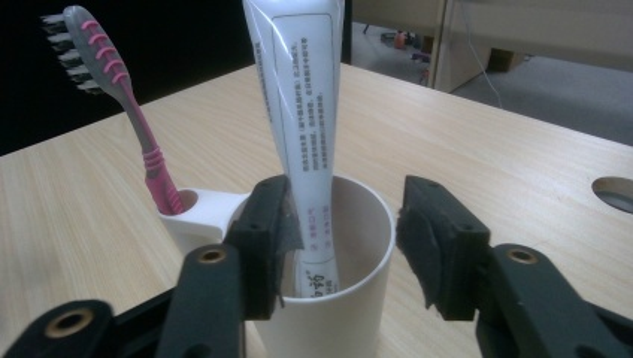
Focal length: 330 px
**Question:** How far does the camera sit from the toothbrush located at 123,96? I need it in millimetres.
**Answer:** About 123mm.

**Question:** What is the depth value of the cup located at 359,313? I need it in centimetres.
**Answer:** About 11.3cm.

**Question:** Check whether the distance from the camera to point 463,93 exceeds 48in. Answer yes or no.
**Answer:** Yes.

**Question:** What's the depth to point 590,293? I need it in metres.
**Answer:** About 0.210m.

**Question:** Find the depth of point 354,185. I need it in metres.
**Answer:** About 0.167m.

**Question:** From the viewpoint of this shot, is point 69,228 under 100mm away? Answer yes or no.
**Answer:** No.

